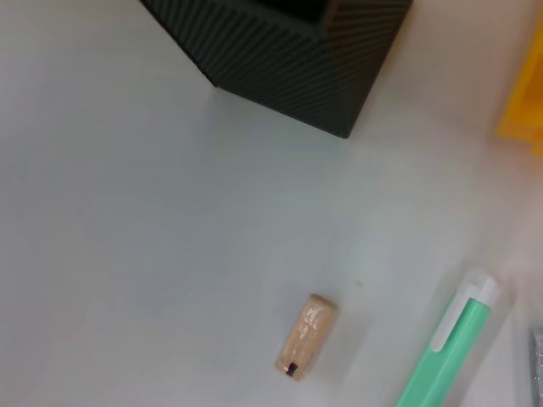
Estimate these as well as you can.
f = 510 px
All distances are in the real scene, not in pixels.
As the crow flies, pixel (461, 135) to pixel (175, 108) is 13.3 centimeters.
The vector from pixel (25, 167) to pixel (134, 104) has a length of 6.4 centimeters.
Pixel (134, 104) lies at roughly 25.5 centimeters from the camera.
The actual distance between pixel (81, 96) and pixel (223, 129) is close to 7.7 centimeters.
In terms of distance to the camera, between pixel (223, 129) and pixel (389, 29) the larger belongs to pixel (223, 129).
